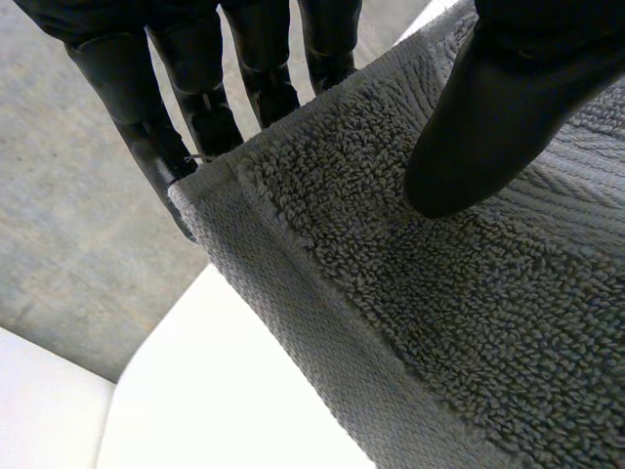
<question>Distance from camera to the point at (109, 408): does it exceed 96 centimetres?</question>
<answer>no</answer>
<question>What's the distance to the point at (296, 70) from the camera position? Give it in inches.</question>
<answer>Somewhere near 19.9 inches.</answer>
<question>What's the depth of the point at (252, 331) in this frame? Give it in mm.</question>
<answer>Somewhere near 303 millimetres.</answer>
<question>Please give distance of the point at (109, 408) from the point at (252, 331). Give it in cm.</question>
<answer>Straight line: 27.8 centimetres.</answer>
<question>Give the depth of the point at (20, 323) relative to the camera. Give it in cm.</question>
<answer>I'd estimate 46.1 centimetres.</answer>
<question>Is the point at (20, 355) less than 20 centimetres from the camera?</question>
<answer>no</answer>
